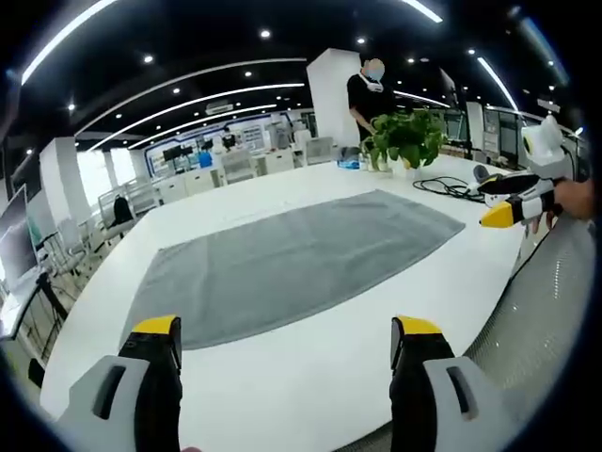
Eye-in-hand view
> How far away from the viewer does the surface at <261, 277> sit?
31.9 centimeters.
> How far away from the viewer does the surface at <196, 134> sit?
551.5 centimeters.
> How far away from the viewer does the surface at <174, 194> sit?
260.7 centimeters.
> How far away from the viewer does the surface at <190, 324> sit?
23.5 centimeters.
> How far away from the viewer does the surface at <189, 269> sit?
36.5 centimeters.
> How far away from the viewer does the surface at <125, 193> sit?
219.8 centimeters.
